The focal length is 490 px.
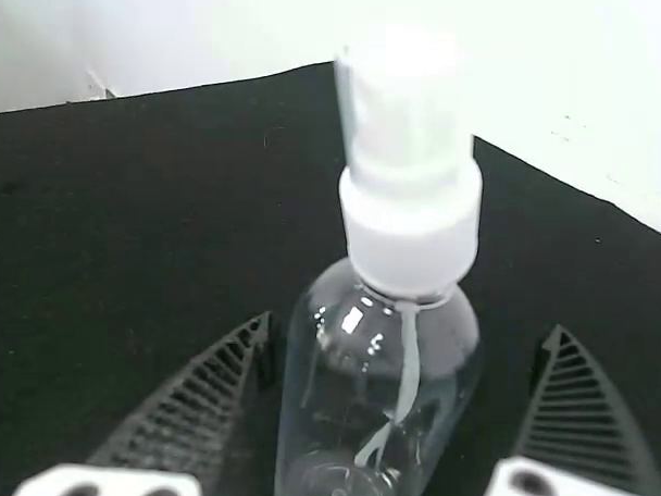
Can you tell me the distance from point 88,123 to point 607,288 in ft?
1.083

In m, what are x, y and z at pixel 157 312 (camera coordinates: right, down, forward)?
(-0.074, 0.028, 0.212)

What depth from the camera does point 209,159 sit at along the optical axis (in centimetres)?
31.0

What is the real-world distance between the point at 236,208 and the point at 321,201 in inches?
1.96

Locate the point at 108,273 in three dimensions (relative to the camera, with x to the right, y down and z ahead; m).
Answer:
(-0.102, 0.012, 0.227)

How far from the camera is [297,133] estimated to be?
347mm

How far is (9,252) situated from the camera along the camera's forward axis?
0.758 ft

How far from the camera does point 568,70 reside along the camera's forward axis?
1.113 feet

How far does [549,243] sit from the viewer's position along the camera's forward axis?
0.286m

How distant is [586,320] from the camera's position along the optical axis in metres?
0.241

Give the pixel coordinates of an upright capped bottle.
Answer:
(377, 403)

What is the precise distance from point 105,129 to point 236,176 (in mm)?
100

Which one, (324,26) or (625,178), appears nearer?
(625,178)

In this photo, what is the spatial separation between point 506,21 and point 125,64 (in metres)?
0.884

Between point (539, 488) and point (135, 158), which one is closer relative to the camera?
point (539, 488)

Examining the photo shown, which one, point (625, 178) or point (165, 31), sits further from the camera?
point (165, 31)

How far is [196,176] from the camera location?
0.294m

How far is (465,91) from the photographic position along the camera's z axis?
0.407 meters
